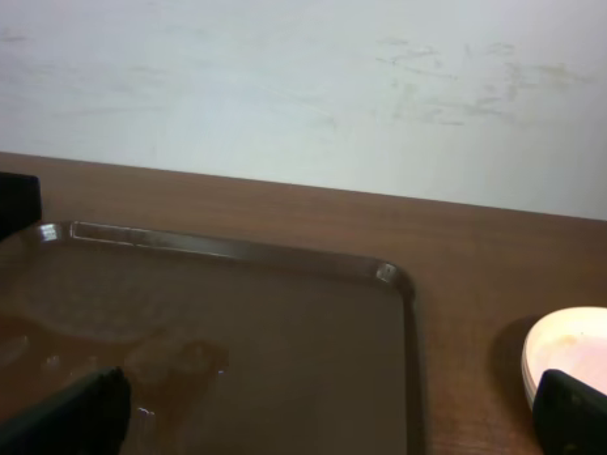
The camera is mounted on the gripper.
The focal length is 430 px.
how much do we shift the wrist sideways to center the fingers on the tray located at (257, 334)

6.1cm left

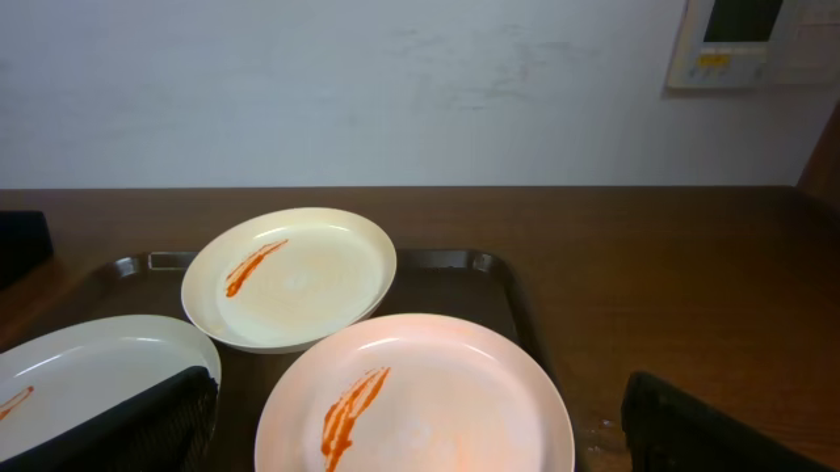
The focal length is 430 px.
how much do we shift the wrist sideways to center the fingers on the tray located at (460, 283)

4.1cm right

